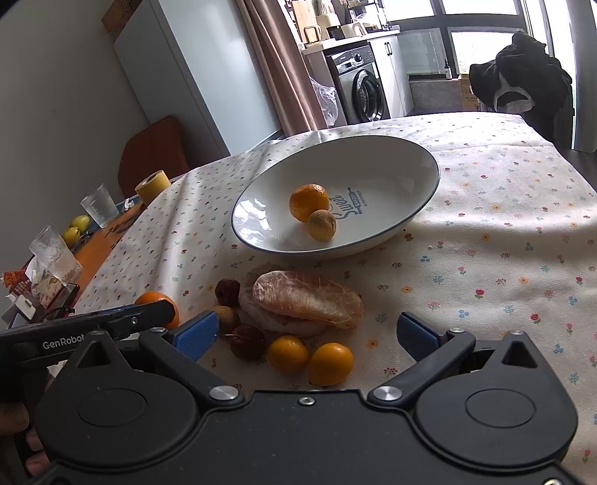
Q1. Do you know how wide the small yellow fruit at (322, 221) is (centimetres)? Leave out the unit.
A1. 2.6

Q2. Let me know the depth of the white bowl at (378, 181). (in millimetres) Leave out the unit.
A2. 289

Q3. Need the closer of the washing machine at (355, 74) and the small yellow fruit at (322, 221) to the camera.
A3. small yellow fruit

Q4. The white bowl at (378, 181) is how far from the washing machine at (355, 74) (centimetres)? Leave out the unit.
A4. 164.7

